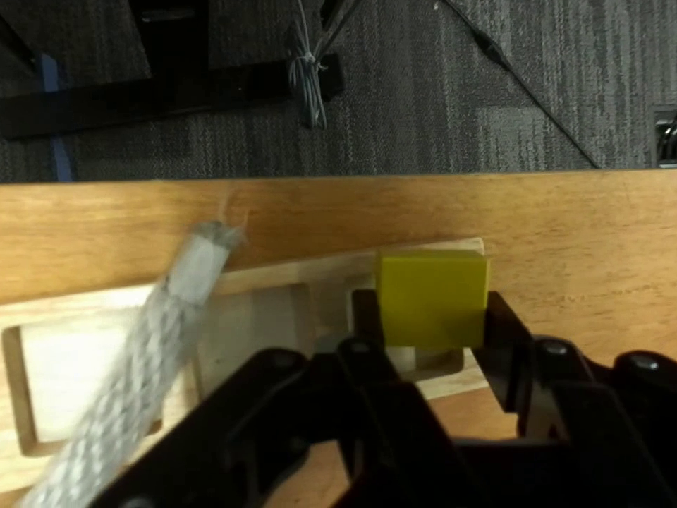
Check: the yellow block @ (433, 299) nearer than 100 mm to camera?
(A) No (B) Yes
(A)
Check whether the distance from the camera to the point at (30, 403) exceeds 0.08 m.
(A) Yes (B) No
(A)
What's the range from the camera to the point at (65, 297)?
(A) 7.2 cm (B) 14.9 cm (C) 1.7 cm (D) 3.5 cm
(B)
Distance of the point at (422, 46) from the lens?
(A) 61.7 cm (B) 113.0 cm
(B)
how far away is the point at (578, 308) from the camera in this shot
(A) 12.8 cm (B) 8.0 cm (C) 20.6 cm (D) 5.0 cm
(C)
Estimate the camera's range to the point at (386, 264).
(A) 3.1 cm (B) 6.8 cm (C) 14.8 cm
(C)
